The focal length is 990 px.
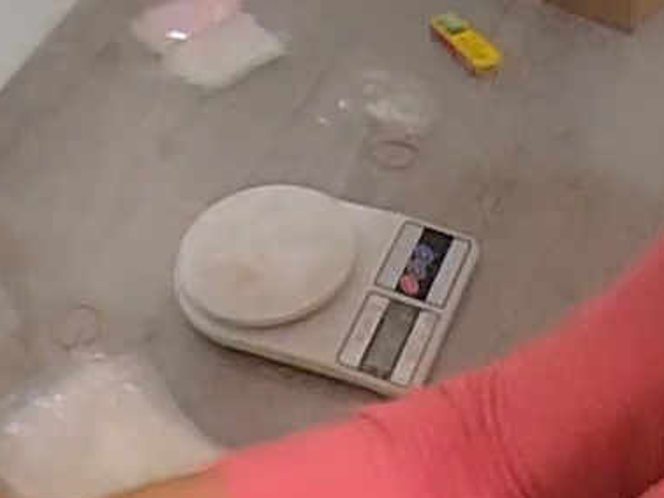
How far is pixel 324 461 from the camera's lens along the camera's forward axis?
0.397m

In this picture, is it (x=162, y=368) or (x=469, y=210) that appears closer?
(x=162, y=368)

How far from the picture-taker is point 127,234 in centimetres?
82.3

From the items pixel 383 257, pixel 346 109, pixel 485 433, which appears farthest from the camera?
pixel 346 109

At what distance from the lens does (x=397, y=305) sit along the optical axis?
29.16 inches

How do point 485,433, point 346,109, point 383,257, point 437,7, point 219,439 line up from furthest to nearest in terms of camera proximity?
point 437,7
point 346,109
point 383,257
point 219,439
point 485,433

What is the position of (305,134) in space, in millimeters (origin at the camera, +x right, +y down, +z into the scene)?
(-24, -103, 892)

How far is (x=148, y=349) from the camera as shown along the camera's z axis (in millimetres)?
721

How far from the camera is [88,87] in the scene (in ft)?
3.069

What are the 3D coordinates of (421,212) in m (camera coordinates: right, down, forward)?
(0.073, -0.030, 0.799)

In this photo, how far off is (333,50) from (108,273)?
319mm

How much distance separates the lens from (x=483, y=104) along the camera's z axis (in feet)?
3.175

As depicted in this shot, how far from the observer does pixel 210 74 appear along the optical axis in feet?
3.250

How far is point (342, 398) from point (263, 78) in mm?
355

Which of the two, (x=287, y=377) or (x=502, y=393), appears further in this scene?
(x=287, y=377)

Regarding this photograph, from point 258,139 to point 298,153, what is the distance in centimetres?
4.6

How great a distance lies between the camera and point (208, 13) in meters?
1.042

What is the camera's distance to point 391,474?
1.284ft

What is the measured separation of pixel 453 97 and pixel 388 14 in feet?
0.537

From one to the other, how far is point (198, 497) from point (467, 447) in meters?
0.108

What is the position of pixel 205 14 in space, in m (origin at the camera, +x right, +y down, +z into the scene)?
(-0.133, -0.245, 1.041)

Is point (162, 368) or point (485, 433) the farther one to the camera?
point (162, 368)

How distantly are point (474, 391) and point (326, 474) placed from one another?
0.230ft
